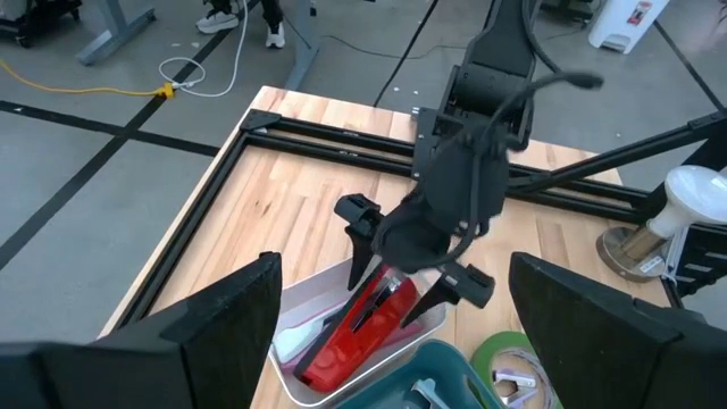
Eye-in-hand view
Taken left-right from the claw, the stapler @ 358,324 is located 2.0 cm to the left.
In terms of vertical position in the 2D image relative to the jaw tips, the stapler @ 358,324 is further down.
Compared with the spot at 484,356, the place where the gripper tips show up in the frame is higher.
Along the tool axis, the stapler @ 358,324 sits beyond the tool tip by 24.0 cm.
